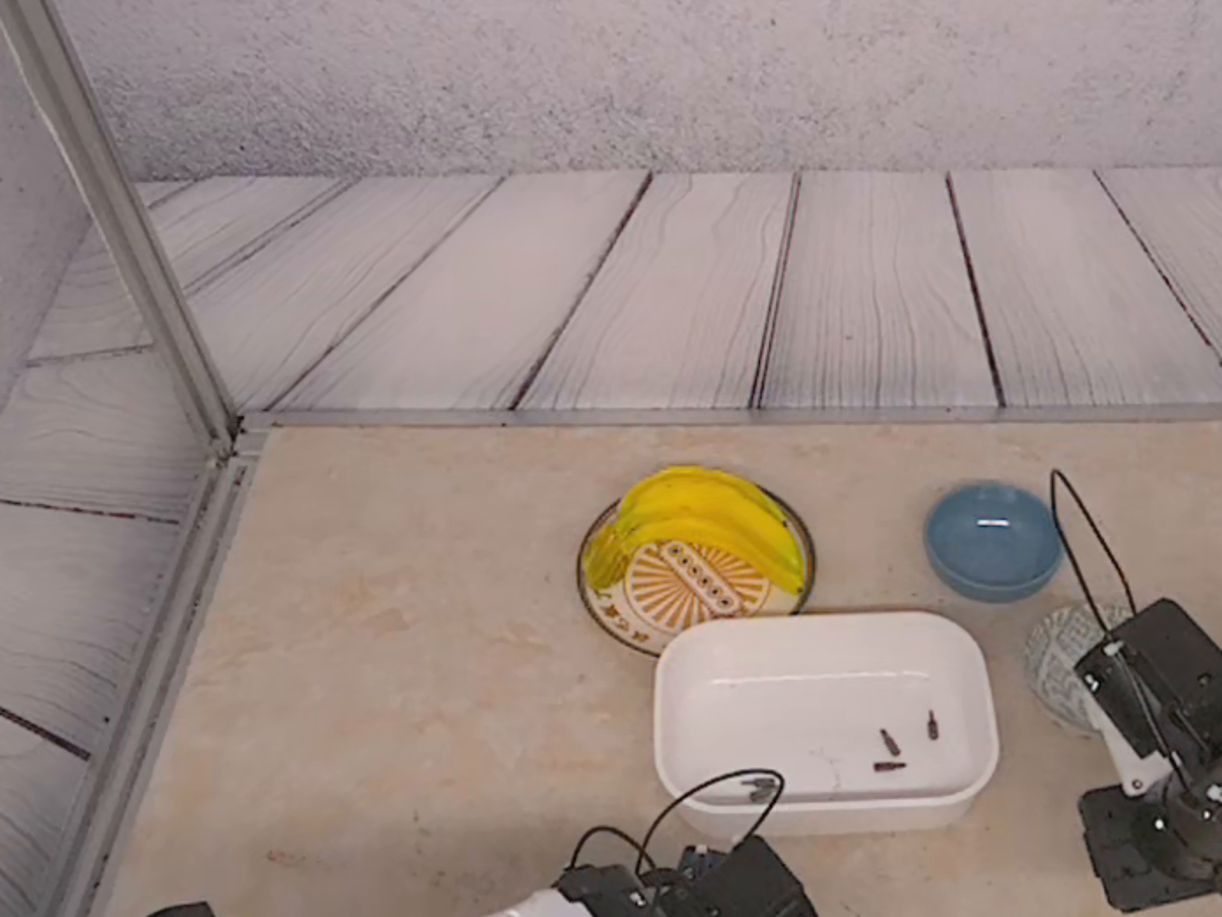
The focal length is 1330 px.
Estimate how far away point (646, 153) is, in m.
1.066
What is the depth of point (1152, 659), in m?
0.648
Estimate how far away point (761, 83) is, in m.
1.023
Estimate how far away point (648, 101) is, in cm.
103.1
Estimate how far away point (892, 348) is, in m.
1.215
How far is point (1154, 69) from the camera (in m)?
1.012
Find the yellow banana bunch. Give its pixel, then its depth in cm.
(680, 503), 109.3 cm
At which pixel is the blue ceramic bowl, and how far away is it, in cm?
(992, 545), 111.3 cm
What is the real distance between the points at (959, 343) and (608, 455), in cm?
33.7
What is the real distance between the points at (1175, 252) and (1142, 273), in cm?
3.2
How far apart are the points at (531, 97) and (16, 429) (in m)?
0.448
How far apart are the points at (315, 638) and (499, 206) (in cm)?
38.6
